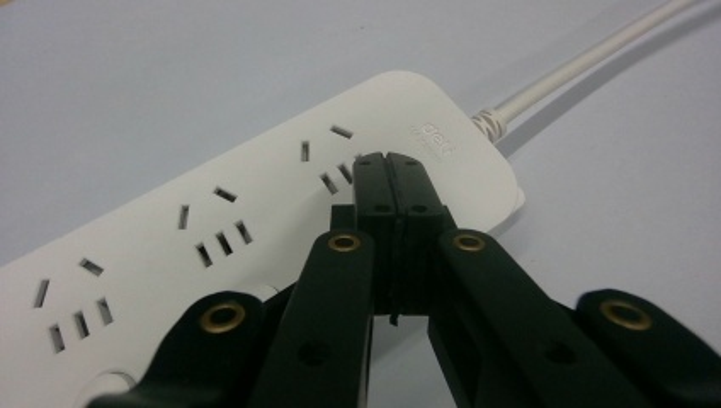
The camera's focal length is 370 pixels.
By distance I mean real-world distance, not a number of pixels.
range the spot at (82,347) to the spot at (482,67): 0.185 m
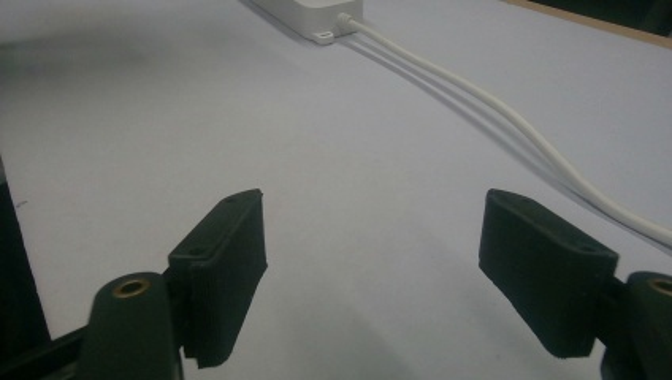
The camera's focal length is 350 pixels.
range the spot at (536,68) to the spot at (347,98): 0.175 m
